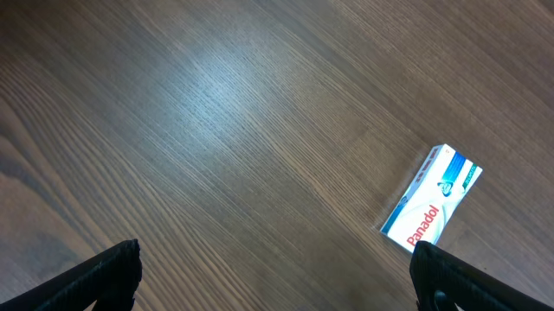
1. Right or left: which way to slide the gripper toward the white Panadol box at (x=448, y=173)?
Right
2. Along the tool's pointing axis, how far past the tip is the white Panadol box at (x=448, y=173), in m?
0.191 meters
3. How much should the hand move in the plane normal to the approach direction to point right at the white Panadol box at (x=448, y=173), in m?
Right 0.185 meters, down 0.077 meters
